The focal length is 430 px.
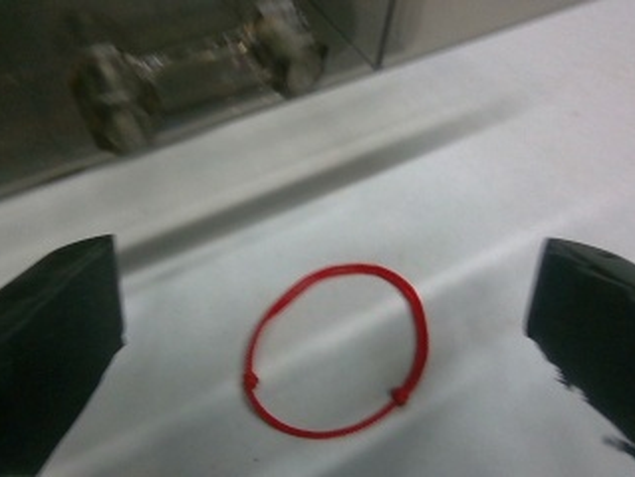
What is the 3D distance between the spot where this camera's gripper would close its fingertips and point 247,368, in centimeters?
3.4

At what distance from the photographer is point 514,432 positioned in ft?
0.371

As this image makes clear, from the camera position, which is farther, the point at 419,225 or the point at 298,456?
the point at 419,225

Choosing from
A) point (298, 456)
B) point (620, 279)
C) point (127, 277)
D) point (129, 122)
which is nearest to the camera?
point (129, 122)

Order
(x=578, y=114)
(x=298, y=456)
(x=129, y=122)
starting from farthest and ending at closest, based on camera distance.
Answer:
(x=578, y=114) > (x=298, y=456) > (x=129, y=122)

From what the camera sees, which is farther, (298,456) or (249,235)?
(249,235)

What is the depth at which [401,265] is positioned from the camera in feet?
0.456

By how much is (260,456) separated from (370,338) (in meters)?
0.043

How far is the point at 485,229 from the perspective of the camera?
0.149 metres

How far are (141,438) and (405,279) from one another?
87 mm

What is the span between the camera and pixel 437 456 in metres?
0.109

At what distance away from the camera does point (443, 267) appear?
140mm

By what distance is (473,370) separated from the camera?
121 mm

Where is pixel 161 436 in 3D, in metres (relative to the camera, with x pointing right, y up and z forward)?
(-0.040, -0.050, 0.106)

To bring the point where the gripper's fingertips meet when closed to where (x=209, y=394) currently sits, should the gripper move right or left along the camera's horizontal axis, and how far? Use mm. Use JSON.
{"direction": "left", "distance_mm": 29}

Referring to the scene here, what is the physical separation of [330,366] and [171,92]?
0.087m

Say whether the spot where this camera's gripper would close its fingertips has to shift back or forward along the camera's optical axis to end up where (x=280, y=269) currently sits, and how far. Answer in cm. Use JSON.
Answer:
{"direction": "forward", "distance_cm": 2.2}

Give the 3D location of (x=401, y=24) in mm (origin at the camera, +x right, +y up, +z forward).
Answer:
(15, 37, 77)

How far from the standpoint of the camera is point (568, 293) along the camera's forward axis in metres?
0.082

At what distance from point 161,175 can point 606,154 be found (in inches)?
6.61

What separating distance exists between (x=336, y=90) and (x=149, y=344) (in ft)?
0.421

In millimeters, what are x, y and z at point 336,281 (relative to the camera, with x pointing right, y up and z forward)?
(6, -13, 134)

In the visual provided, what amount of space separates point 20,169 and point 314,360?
0.280 ft

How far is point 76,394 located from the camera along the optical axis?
0.070 meters

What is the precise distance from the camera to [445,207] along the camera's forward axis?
0.153 meters

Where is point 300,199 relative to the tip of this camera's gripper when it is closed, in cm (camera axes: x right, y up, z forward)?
(-0.7, 2.1, 3.8)

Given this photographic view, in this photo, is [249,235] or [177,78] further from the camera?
[249,235]
